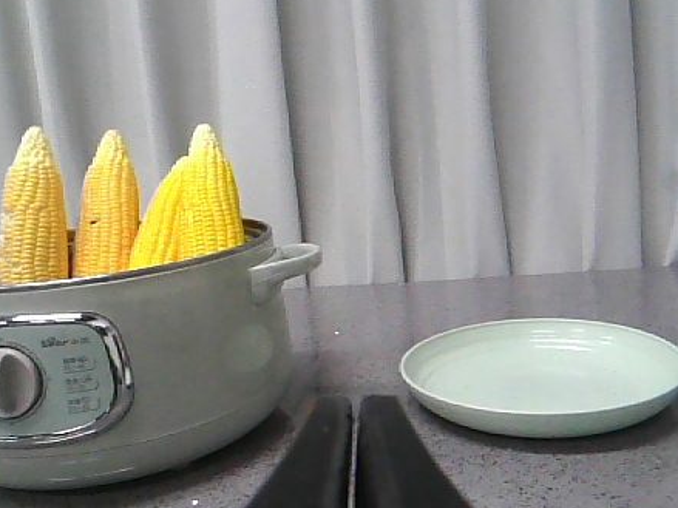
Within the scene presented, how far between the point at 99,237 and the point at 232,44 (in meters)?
0.400

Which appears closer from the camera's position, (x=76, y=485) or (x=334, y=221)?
(x=76, y=485)

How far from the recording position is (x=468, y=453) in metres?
0.470

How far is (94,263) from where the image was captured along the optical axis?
22.92 inches

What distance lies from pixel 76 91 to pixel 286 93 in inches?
10.19

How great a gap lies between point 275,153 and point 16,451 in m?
0.550

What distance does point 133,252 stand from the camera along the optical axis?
1.903 feet

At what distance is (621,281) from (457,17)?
1.151 ft

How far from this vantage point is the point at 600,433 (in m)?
0.464

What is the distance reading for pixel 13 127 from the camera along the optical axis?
0.977 m

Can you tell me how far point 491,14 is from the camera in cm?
87.1

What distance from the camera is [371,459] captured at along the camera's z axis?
96 millimetres

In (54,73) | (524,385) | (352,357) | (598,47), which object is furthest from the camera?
(54,73)

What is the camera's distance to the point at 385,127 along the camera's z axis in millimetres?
901

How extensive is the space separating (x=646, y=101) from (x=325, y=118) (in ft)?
1.226

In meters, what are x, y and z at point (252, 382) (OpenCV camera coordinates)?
(-0.055, 0.082, 0.488)

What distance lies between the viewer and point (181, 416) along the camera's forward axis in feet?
1.474

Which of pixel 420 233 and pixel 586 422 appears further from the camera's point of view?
pixel 420 233

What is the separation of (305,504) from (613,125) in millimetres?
870

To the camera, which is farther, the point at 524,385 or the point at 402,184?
the point at 402,184

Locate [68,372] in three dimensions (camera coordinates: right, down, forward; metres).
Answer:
(-0.148, 0.065, 0.423)

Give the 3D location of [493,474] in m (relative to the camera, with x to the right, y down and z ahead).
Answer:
(0.089, 0.128, 0.442)

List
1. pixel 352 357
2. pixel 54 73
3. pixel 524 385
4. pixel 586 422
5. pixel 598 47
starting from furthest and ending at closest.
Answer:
1. pixel 54 73
2. pixel 598 47
3. pixel 352 357
4. pixel 524 385
5. pixel 586 422
